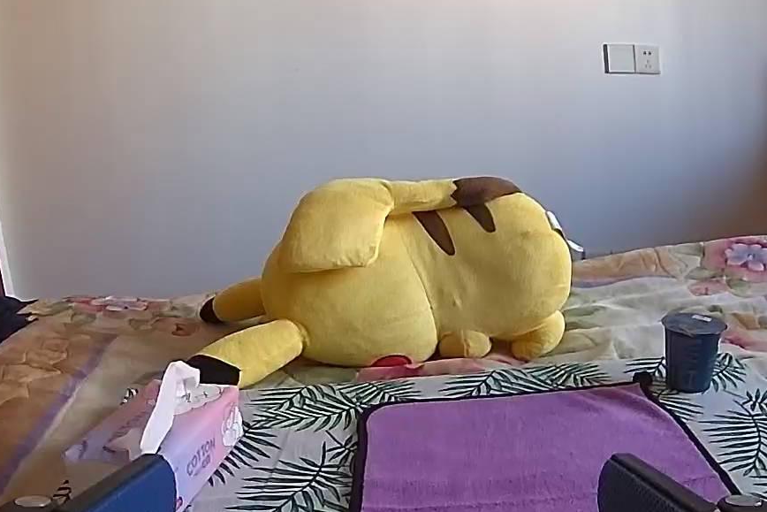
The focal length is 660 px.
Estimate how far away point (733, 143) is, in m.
1.755
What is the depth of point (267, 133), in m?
1.736
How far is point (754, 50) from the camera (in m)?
1.672
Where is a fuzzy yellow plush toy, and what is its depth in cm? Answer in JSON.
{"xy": [413, 284], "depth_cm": 78.0}
